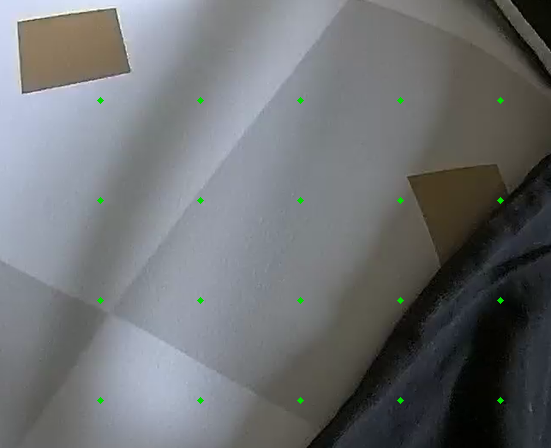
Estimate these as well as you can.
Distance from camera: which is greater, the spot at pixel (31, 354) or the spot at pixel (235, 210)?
The spot at pixel (235, 210)
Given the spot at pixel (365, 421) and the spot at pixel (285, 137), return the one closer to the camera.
The spot at pixel (365, 421)
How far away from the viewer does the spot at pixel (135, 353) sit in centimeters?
17.2 cm
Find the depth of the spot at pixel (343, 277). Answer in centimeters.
19.5 cm
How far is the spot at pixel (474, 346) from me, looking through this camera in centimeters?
18.6 cm
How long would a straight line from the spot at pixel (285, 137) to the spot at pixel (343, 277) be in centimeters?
5.8 cm
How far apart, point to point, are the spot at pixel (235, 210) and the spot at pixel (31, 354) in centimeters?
7.8 cm
